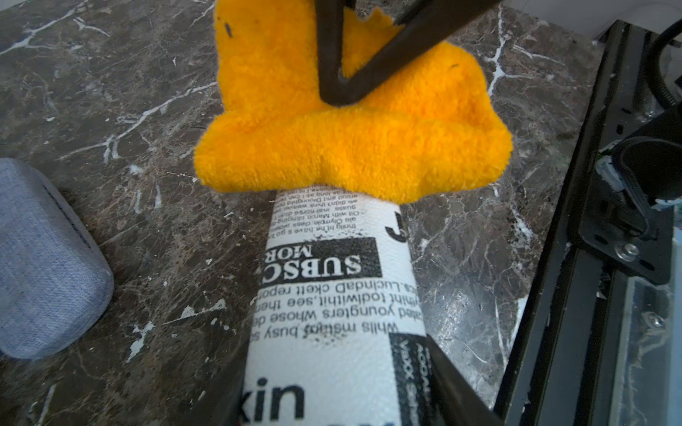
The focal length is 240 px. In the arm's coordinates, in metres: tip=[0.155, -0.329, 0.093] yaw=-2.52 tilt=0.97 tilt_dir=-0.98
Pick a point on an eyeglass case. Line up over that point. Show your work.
Eyeglass case: pixel (331, 294)
Where the gripper would land: (338, 347)
Gap right in the picture ≈ -0.003 m
Gap up in the picture ≈ 0.015 m
Picture right, in the arm's axes = (cos(yaw), sin(yaw)) = (cos(-2.52), sin(-2.52)) = (-0.813, -0.582)
Picture up, in the arm's axes = (-sin(yaw), cos(yaw)) = (0.582, -0.813)
Move = gap right · picture right + gap up · picture up = -0.003 · (-0.813, -0.582) + 0.015 · (0.582, -0.813) = (0.011, -0.010) m
Goal = tip + move = (0.155, -0.329) + (0.011, -0.010) = (0.166, -0.339) m
Distance to move = √(0.011² + (-0.010)²) = 0.015 m
Lined up already (within 0.02 m)? 0.015 < 0.02, so yes
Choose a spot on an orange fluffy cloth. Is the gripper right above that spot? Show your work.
Orange fluffy cloth: pixel (350, 147)
Where the gripper would land: (338, 347)
Gap right in the picture ≈ 0.003 m
Gap up in the picture ≈ 0.066 m
Picture right, in the arm's axes = (cos(yaw), sin(yaw)) = (cos(-2.52), sin(-2.52)) = (-0.813, -0.582)
Picture up, in the arm's axes = (-sin(yaw), cos(yaw)) = (0.582, -0.813)
Move = gap right · picture right + gap up · picture up = 0.003 · (-0.813, -0.582) + 0.066 · (0.582, -0.813) = (0.036, -0.055) m
Goal = tip + move = (0.155, -0.329) + (0.036, -0.055) = (0.191, -0.384) m
Distance to move = √(0.036² + (-0.055)²) = 0.066 m
Lined up (within 0.02 m)? 0.066 ≥ 0.02, so no
